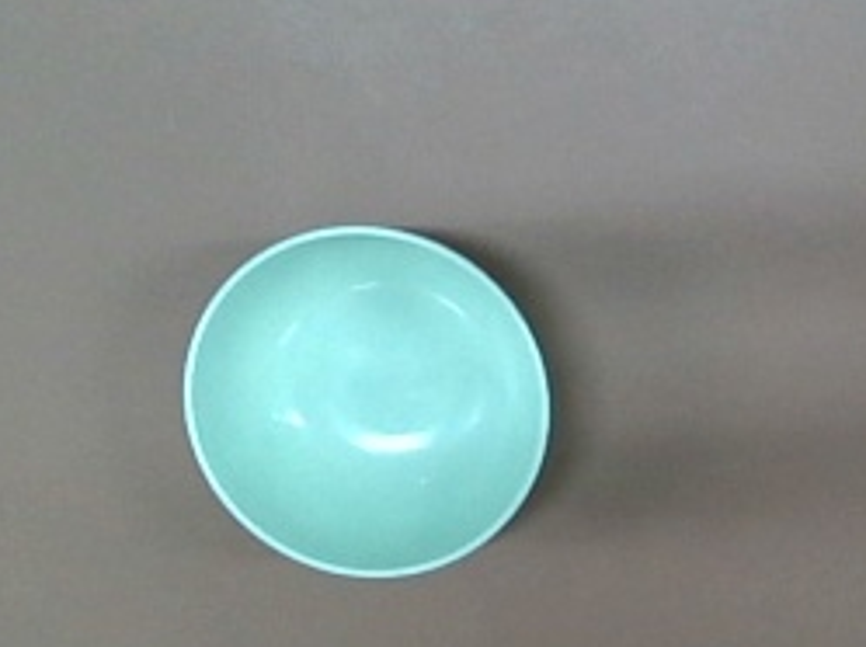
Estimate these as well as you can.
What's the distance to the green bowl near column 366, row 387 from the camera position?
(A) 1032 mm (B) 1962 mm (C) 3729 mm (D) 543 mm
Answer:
(D) 543 mm
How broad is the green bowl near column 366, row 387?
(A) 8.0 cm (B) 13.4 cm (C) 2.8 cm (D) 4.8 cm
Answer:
(B) 13.4 cm
